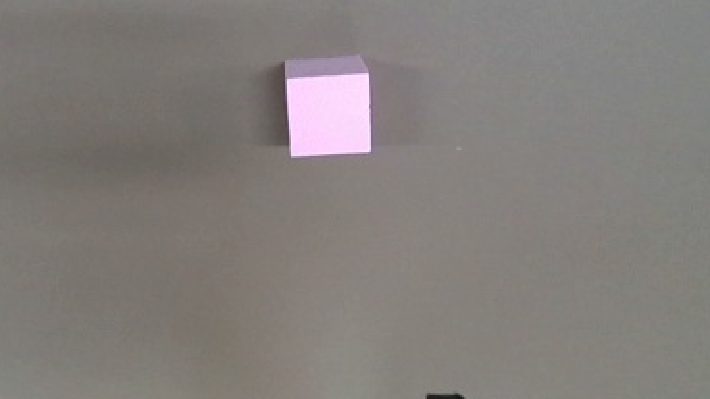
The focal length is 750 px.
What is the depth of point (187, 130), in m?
0.614
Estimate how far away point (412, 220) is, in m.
0.631
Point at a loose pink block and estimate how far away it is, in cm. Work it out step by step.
Position in the image: (329, 108)
Opposite edges: (326, 59), (331, 155)
Apparent span = √((331 - 326)² + (155 - 59)²) = 96 px
Physical span ≈ 7.3 cm
Distance from the camera = focal length · physical span / apparent span = 750 · 7.3 / 96 = 57.0 cm
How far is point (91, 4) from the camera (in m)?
0.585
